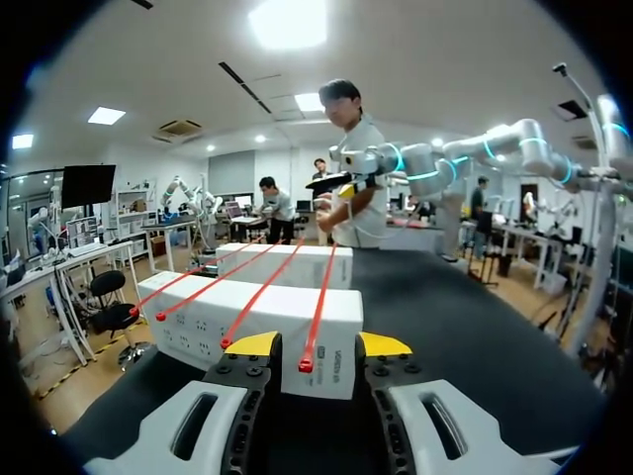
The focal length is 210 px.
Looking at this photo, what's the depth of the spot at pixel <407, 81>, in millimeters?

Approx. 1975 millimeters.

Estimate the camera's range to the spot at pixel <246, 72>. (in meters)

Approx. 1.798 meters.

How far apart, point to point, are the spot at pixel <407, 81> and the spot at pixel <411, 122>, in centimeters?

Approx. 156.2 centimeters.

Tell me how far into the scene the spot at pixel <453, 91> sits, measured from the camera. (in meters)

Approx. 1.918 meters.

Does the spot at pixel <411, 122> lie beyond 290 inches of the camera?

No.

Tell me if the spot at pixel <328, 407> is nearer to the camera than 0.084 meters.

No.

